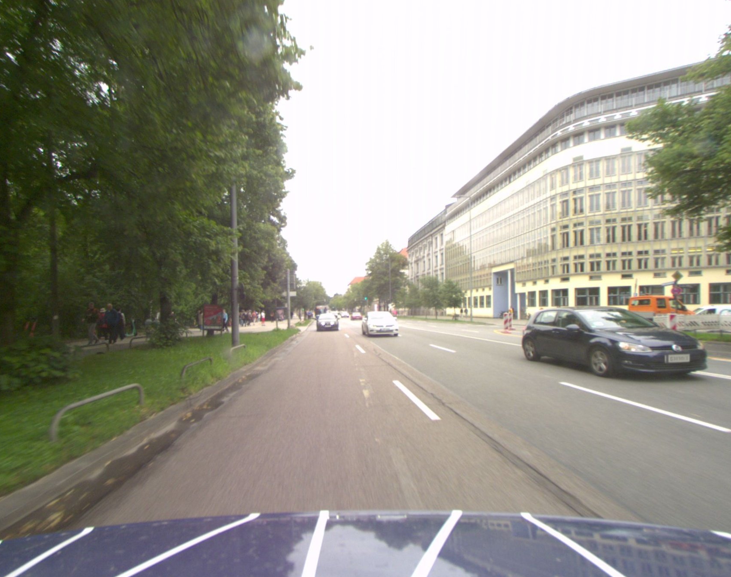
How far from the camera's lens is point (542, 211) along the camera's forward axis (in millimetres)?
48529

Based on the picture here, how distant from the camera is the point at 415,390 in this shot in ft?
26.8

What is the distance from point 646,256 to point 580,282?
19.2 feet

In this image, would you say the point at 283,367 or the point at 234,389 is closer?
the point at 234,389

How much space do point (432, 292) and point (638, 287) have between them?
2607 centimetres

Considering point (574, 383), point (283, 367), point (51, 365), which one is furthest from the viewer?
point (283, 367)

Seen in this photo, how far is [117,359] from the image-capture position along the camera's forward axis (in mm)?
11088

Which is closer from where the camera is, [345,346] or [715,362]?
[715,362]

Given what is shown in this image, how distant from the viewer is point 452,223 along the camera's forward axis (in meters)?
81.5

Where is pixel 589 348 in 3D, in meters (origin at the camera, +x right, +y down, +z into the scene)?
(4.80, 1.34, 9.04)

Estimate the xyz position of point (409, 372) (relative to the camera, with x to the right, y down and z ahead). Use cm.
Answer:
(110, 224, 1039)

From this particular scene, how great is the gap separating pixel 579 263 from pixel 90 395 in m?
46.1

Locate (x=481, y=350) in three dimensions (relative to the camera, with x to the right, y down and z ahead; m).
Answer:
(4.37, 2.44, 15.54)

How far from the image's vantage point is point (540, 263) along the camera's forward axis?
49057 mm

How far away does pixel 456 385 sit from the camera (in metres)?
8.63

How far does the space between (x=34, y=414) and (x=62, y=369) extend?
1561 millimetres

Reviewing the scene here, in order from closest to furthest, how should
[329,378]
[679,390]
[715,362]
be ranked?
1. [679,390]
2. [329,378]
3. [715,362]

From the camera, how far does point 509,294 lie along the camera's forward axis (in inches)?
2416

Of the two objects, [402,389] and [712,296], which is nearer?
[402,389]

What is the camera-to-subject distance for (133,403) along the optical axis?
17.2 feet

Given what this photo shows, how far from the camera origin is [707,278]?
1559 inches

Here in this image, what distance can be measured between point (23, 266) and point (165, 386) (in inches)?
126

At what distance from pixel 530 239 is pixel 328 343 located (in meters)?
38.3
